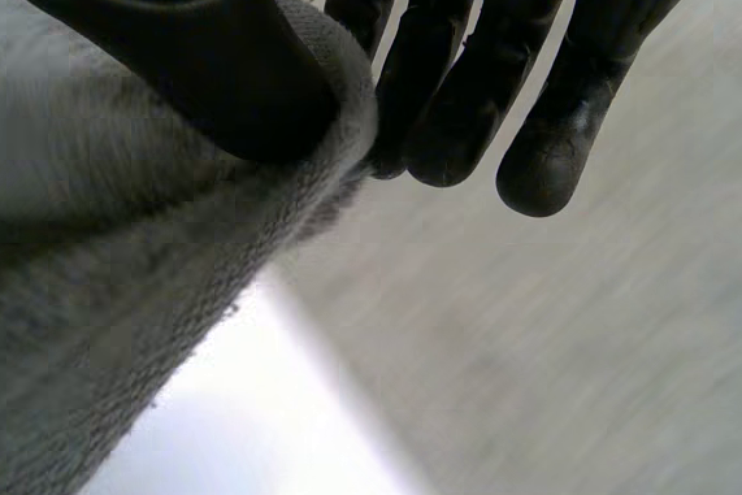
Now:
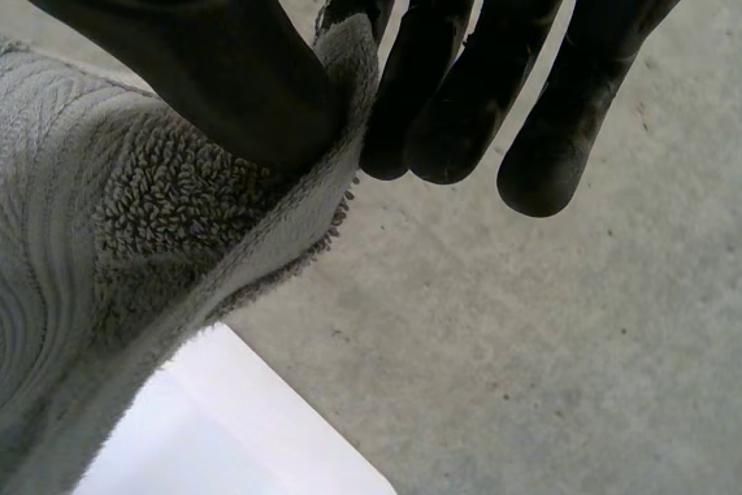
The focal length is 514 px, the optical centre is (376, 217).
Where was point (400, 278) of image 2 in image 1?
[544, 368]
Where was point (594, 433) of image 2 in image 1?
out of view
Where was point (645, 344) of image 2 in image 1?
out of view
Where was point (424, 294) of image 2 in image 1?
[573, 393]
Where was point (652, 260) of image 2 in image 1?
out of view
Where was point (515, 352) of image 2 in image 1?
out of view
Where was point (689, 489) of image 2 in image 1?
out of view
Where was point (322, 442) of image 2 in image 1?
out of view
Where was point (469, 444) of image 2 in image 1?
out of view
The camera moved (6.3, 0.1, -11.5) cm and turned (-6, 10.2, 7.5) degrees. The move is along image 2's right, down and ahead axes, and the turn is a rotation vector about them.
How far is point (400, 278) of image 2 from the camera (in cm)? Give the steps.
In image 1: (544, 368)
Lens distortion: small
Without the rotation = (544, 368) rotated by (6, -10.2, -7.5) degrees = (458, 290)
Disparity in x = 458 - 400 = 58 px
Pixels from centre = 458 - 376 = 82 px
Depth = (focal length · move right - pixels from centre · move ahead) / disparity = (514 · 6.3 - 82 · (-11.5)) / 58 = (3238.2 - (-943)) / 58 = 4181.2 / 58 = 72.1 cm
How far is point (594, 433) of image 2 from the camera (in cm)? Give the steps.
In image 1: out of view, so can't triangulate
Depth ≈ 69.2 cm
